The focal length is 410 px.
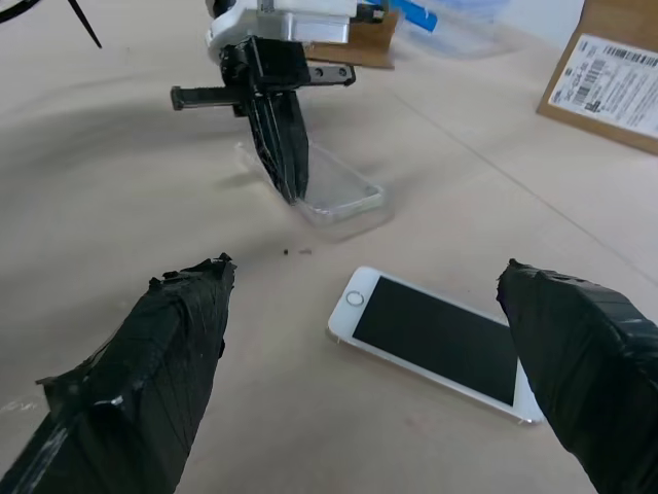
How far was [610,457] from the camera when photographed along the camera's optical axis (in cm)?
6.3

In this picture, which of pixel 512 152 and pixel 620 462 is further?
pixel 512 152

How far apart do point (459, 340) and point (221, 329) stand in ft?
0.508

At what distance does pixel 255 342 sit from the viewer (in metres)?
0.202

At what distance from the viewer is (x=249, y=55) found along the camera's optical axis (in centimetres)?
23.1

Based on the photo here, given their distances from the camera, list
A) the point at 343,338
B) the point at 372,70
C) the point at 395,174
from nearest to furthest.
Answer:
the point at 343,338 < the point at 395,174 < the point at 372,70

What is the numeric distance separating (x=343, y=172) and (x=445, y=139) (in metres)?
0.116

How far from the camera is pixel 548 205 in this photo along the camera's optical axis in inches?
12.12

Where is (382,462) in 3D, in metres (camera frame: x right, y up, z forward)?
(0.024, -0.092, 0.170)

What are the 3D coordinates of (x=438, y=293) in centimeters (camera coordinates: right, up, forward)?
(6.5, -2.8, 23.4)

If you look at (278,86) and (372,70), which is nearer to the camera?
(278,86)

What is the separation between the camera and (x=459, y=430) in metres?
0.184

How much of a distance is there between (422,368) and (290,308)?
2.93 inches

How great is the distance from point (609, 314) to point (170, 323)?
0.072m

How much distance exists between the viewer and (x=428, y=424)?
18.4 centimetres

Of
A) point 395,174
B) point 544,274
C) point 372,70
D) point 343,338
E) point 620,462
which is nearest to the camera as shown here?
point 620,462

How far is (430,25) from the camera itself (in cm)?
48.2

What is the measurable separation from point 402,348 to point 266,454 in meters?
0.082

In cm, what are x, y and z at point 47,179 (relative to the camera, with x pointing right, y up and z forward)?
(-18.7, 4.4, 27.0)

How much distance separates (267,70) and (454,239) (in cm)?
15.7

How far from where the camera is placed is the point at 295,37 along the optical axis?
0.715ft

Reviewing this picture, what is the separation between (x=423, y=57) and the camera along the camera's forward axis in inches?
19.68

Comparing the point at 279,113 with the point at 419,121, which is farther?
the point at 419,121
